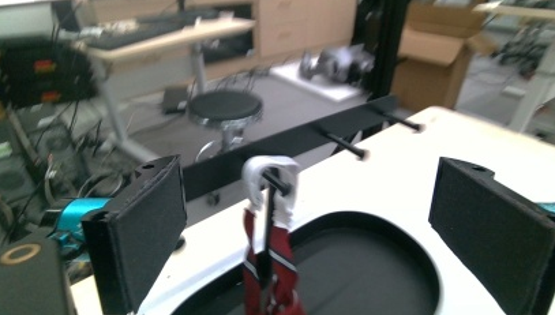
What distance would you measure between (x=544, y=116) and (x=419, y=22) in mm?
954

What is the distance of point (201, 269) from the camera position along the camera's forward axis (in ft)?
1.12

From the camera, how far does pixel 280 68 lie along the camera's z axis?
2972 mm

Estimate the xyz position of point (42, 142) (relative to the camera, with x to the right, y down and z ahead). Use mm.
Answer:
(-1028, -66, 1289)

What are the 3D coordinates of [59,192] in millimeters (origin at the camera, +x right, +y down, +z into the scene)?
(-1024, 167, 1381)

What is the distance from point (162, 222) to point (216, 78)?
2842 mm

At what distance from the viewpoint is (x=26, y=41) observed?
2.00 meters

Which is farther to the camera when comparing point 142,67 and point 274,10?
point 274,10

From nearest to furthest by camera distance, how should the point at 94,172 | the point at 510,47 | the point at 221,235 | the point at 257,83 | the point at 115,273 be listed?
1. the point at 115,273
2. the point at 221,235
3. the point at 94,172
4. the point at 257,83
5. the point at 510,47

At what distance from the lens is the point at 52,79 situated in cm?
217.6

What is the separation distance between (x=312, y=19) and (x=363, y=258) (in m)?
3.24

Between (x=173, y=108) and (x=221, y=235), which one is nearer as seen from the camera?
(x=221, y=235)

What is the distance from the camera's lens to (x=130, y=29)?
4.441 ft

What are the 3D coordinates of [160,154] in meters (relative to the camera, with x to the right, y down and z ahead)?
(-0.675, -0.016, 1.703)

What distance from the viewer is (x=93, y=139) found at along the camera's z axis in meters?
1.74

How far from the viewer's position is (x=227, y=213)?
422 mm

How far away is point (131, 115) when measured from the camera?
83.94 inches

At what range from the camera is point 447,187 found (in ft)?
0.30

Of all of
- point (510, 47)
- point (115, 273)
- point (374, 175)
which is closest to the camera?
point (115, 273)

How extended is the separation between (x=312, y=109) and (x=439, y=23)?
3.271 feet

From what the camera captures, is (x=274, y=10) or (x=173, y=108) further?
(x=274, y=10)

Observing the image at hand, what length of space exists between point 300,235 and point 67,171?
1.46m

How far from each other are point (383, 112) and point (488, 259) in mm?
201
